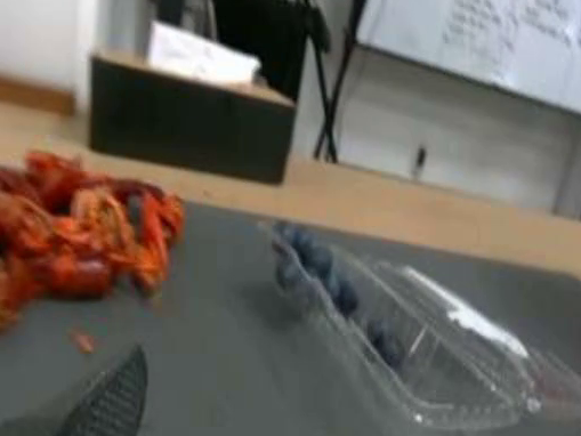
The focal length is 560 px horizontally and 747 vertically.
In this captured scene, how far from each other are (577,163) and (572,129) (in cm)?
15.7

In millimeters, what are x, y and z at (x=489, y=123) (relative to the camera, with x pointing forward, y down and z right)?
(3200, -406, 1152)

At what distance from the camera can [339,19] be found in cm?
263.3

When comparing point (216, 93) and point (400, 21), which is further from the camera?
point (400, 21)

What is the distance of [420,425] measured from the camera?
0.333m

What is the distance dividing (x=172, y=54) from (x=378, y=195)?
302mm

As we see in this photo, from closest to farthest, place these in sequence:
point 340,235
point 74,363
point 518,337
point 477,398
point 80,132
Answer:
point 74,363, point 477,398, point 518,337, point 340,235, point 80,132

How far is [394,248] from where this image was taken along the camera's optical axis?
0.605 metres

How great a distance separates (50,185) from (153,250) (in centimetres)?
9.5

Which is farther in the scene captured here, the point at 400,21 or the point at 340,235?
the point at 400,21

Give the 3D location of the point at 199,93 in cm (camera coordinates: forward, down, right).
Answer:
(63.5, -10.2, -10.0)

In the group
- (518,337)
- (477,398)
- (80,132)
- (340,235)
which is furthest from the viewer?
(80,132)

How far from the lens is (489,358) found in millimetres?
416

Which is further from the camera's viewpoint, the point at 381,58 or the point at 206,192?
the point at 381,58

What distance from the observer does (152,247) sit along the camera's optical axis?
16.75 inches

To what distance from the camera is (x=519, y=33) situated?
2.743 metres

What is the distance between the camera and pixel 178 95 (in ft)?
2.070

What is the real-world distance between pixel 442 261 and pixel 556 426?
0.240 metres

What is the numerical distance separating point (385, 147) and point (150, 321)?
285.0 cm

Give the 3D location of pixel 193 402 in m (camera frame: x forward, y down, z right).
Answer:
(0.313, 0.079, -0.055)

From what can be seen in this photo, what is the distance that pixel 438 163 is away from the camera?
10.545 feet

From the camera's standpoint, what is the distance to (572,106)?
290.2 cm

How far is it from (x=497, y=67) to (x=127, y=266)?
2700mm
